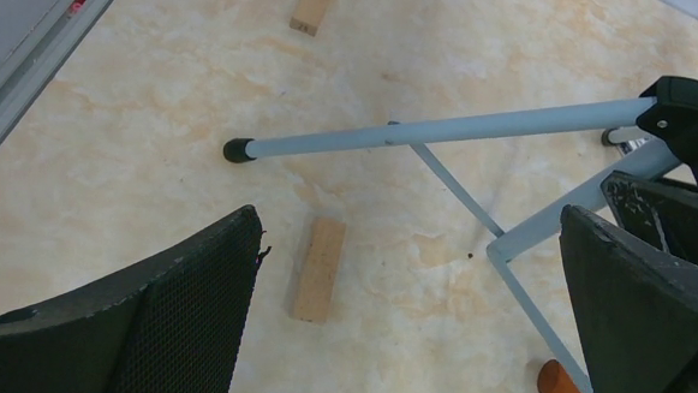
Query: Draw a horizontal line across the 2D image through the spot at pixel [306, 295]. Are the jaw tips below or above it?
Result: Above.
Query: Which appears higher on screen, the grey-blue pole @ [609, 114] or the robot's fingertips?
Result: The grey-blue pole @ [609, 114].
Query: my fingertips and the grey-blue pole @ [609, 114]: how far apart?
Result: 5.4 in.
